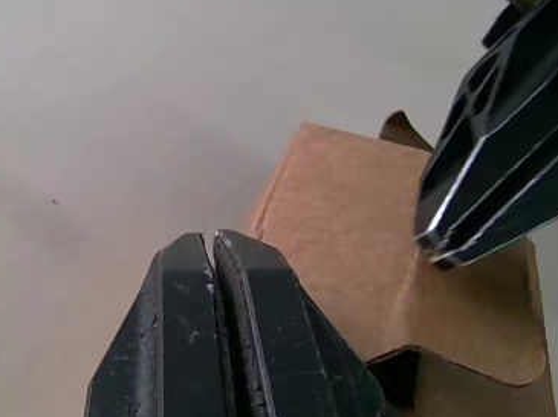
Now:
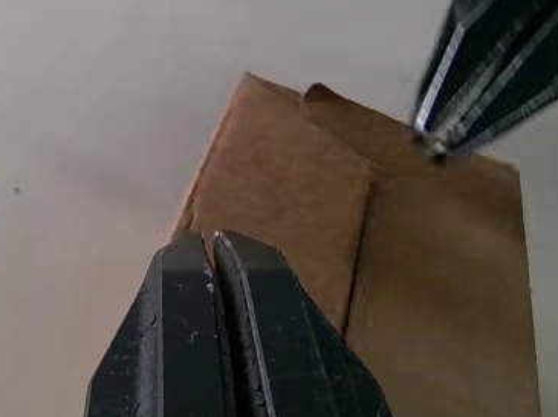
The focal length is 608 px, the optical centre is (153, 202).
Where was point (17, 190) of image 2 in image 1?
[56, 200]
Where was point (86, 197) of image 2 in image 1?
[122, 216]
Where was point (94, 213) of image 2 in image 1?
[129, 231]
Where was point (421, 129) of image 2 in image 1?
moved
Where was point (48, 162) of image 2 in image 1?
[86, 177]
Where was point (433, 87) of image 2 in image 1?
moved
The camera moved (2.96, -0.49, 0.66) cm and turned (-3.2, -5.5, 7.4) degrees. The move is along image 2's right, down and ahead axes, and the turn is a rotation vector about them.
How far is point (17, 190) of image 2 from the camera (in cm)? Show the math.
Same point in image 1: (56, 200)
Lens distortion: small
With the camera's turn undone = (56, 200) rotated by (3.2, 5.5, -7.4) degrees = (113, 175)
Shift in x = 113 - 17 = 96 px
Pixels from centre = 113 - 153 = -40 px
Depth = (focal length × move right - pixels from centre × move ahead) / shift = (608 × 2.96 - (-40) × 0.66) / 96 = (1799.68 - (-26.4)) / 96 = 1826.08 / 96 = 19.0 cm
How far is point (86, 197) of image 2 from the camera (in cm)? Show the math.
Same point in image 1: (122, 216)
Lens distortion: small
With the camera's turn undone = (122, 216) rotated by (3.2, 5.5, -7.4) degrees = (180, 182)
Shift in x = 180 - 86 = 94 px
Pixels from centre = 180 - 153 = 27 px
Depth = (focal length × move right - pixels from centre × move ahead) / shift = (608 × 2.96 - 27 × 0.66) / 94 = (1799.68 - 17.82) / 94 = 1781.86 / 94 = 19.0 cm
